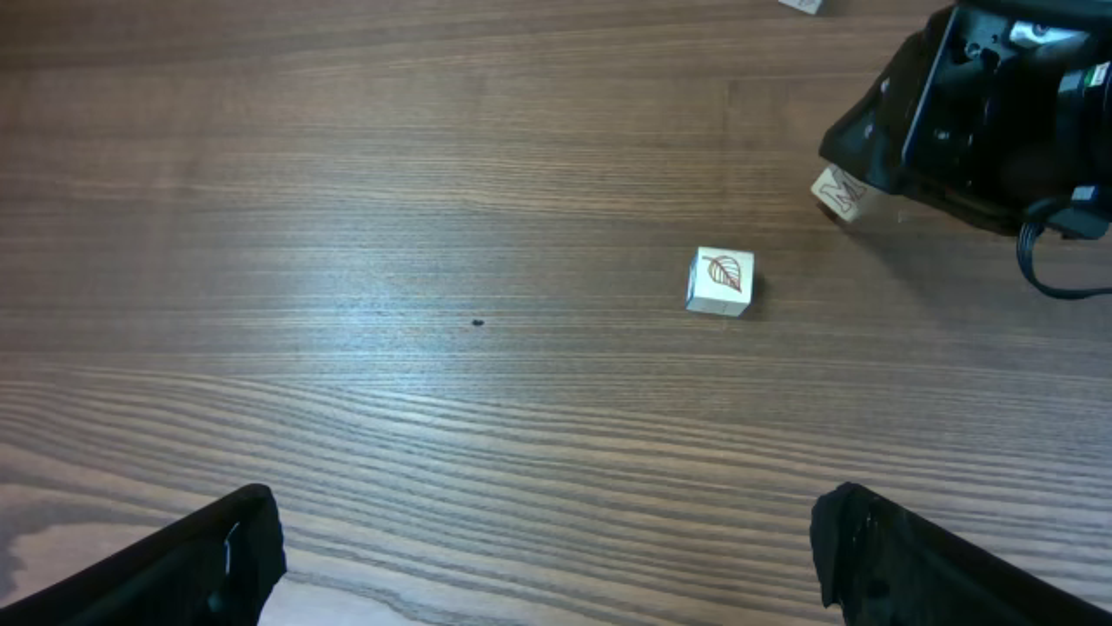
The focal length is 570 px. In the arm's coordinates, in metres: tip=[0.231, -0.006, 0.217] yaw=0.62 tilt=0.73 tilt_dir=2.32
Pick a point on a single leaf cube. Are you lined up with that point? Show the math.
Single leaf cube: pixel (721, 282)
Spot straight below the gripper: (598, 482)
Error right in the image ≈ 0.069 m
Error up in the image ≈ 0.105 m
Image right, in the arm's axes = (cos(yaw), sin(yaw)) = (cos(0.62), sin(0.62)) = (0.814, 0.581)
Image up, in the arm's axes = (-sin(yaw), cos(yaw)) = (-0.581, 0.814)
Move = error right · image right + error up · image up = 0.069 · (0.814, 0.581) + 0.105 · (-0.581, 0.814) = (-0.005, 0.126) m
Target = tip + move = (0.231, -0.006) + (-0.005, 0.126) = (0.226, 0.120) m
Length of the move = √((-0.005)² + 0.126²) = 0.126 m
Lined up (within 0.02 m)? 0.126 ≥ 0.02, so no
